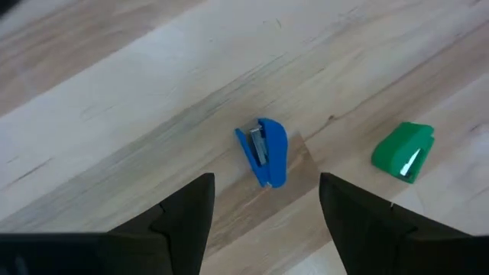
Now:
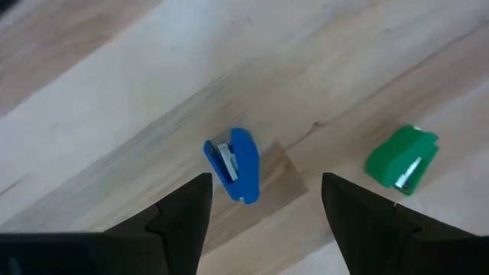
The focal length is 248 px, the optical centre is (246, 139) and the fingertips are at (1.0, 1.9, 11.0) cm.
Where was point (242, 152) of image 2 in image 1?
[273, 137]
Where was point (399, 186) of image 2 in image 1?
[403, 175]
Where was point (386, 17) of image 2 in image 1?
[392, 27]
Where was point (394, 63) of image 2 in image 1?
[397, 66]
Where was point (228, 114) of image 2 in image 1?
[255, 104]
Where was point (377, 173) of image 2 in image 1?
[383, 163]
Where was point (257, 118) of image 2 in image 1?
[280, 109]
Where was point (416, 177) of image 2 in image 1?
[416, 166]
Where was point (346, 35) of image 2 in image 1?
[358, 41]
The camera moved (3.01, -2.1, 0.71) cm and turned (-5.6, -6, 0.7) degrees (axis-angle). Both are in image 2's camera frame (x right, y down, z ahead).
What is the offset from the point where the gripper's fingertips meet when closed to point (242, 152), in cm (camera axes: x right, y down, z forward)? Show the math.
Same point in image 1: (273, 137)
Lens distortion: small
Without the rotation = (273, 137) rotated by (5.6, 6, -0.7) degrees = (300, 112)
Shift in x = 300 − 242 = 58 px
Pixels from centre = 300 − 246 = 54 px
Depth = (focal length × move right − pixels from centre × move ahead) / shift = (248 × 3.01 − 54 × 0.71) / 58 = (746.48 − 38.34) / 58 = 708.14 / 58 = 12.2 cm
Right of the camera = (x − centre x) × depth / focal length = (242 − 246) × 12.2 / 248 = -0.2 cm
Down from the camera = (y − centre y) × depth / focal length = (152 − 139) × 12.2 / 248 = 0.6 cm
From the fingertips = (right, down, depth) − fingertips = (-0.2, 0.6, 12.2) − (1.0, 1.9, 11.0) = (-1.2, -1.3, 1.2) cm
Between the fingers? no
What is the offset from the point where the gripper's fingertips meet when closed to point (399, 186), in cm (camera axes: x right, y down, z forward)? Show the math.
Same point in image 1: (403, 175)
Lens distortion: small
Without the rotation = (403, 175) rotated by (5.6, 6, -0.7) degrees = (441, 150)
Shift in x = 441 − 399 = 42 px
Pixels from centre = 441 − 246 = 195 px
Depth = (focal length × move right − pixels from centre × move ahead) / shift = (248 × 3.01 − 195 × 0.71) / 42 = (746.48 − 138.45) / 42 = 608.03 / 42 = 14.5 cm
Right of the camera = (x − centre x) × depth / focal length = (399 − 246) × 14.5 / 248 = 8.9 cm
Down from the camera = (y − centre y) × depth / focal length = (186 − 139) × 14.5 / 248 = 2.7 cm
From the fingertips = (right, down, depth) − fingertips = (8.9, 2.7, 14.5) − (1.0, 1.9, 11.0) = (7.9, 0.8, 3.5) cm
Between the fingers? no
